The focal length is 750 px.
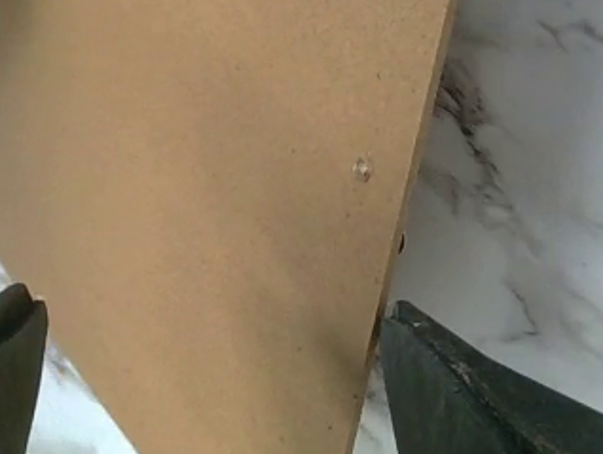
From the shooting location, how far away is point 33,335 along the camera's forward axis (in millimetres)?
137

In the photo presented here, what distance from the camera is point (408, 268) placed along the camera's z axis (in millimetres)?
244

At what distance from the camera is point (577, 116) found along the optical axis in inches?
8.10

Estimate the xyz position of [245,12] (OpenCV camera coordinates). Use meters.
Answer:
(-0.014, -0.051, 0.177)

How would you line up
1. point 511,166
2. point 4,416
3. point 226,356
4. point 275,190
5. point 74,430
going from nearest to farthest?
point 4,416
point 275,190
point 226,356
point 511,166
point 74,430

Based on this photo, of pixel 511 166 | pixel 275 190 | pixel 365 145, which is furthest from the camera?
pixel 511 166

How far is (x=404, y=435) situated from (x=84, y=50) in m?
0.181

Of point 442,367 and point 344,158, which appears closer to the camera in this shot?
point 442,367

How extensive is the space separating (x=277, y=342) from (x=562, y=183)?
9.3 centimetres

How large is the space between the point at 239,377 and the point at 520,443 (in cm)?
12.0

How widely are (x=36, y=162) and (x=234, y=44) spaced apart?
145 mm

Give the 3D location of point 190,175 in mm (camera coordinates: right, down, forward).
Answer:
(-31, -14, 203)

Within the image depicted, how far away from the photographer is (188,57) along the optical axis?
198 mm

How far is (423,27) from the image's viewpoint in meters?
0.136

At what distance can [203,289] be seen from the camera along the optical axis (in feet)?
0.666

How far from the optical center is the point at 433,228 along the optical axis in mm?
236

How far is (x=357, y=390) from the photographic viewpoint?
158 millimetres

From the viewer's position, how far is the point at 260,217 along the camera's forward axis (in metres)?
0.179

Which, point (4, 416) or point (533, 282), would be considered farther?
point (533, 282)

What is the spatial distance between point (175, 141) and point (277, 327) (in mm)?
63

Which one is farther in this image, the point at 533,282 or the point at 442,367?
the point at 533,282

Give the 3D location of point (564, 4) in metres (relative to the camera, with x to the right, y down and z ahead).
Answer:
(0.070, -0.059, 0.203)

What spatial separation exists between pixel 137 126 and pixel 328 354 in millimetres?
100
